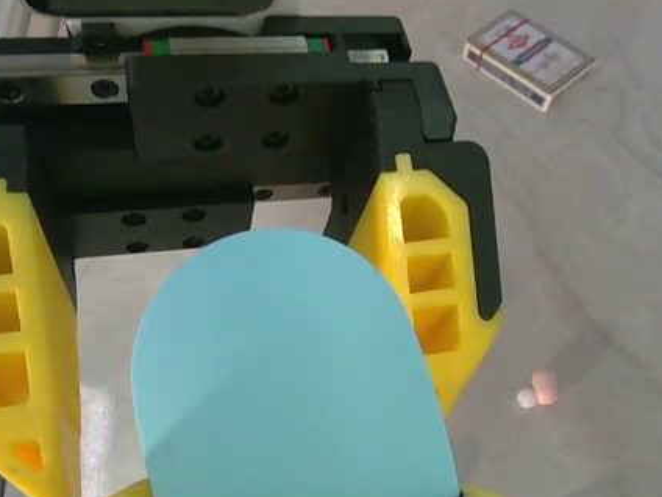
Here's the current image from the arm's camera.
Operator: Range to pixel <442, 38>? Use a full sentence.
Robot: From where the picture was taken, pixel <442, 38> is about 55.8 cm away.
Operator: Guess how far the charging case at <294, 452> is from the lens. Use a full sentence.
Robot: From the viewpoint of this photo, the charging case at <294, 452> is 7.7 cm away.
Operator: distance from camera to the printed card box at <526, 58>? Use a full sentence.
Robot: Relative to the camera, the printed card box at <526, 58> sits at a depth of 51.5 cm.
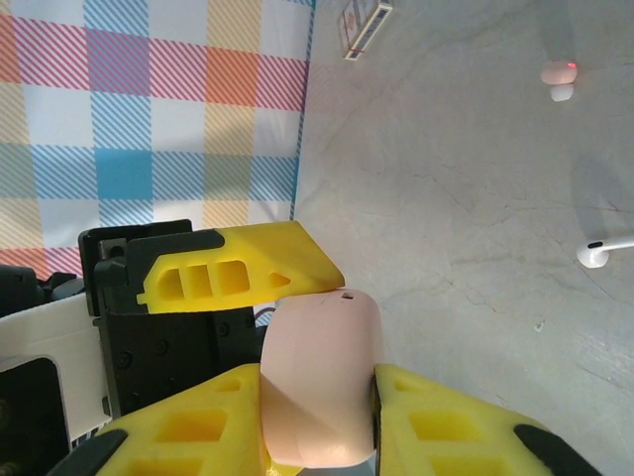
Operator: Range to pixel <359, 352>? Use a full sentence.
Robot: From where the picture was taken, pixel <359, 352> is about 8.6 cm away.
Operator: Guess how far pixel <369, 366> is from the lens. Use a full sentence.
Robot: From the viewpoint of this photo, pixel <369, 366> is 8.5 cm away.
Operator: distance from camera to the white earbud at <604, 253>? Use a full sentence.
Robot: Relative to the camera, the white earbud at <604, 253> sits at a depth of 22.4 cm.
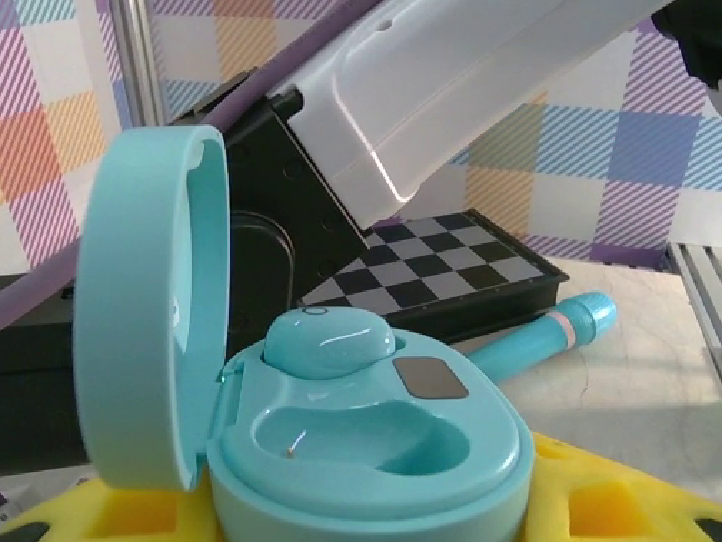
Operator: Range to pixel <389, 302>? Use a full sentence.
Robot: From where the picture was taken, pixel <389, 302> is about 52.3 cm away.
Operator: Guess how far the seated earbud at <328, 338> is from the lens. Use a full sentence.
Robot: From the viewpoint of this photo, the seated earbud at <328, 338> is 8.4 cm away.
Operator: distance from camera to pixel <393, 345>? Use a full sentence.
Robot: Relative to the camera, pixel <393, 345> sits at a depth of 9.0 cm.
